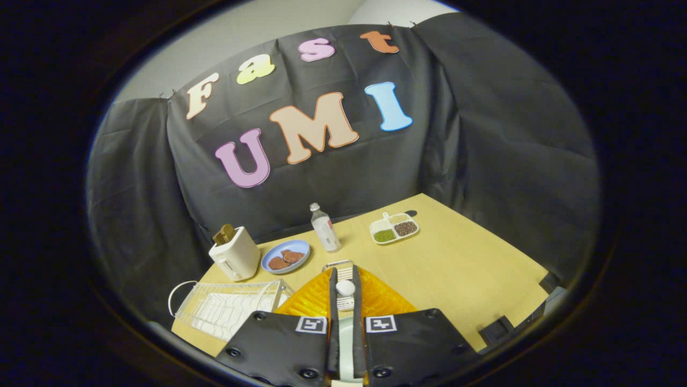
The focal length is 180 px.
- How far back from the surface at (487, 239) is the surface at (223, 112) along the optical axis (cm)? Leave out the unit.
= 32.7
- Which is nearer to us in this shot, the surface at (224, 125) or the surface at (398, 264)?
= surface at (398, 264)
- The surface at (309, 258) and the surface at (318, 309): which one is nearer to the camera?
= surface at (318, 309)
- The surface at (212, 151) is how far from the camera (cm)? Leave out the unit.
= 75.7
- Not the pixel distance, the real one: how far is the surface at (224, 125) from the surface at (309, 258) (cm)? Leave out the unit.
= 91.5
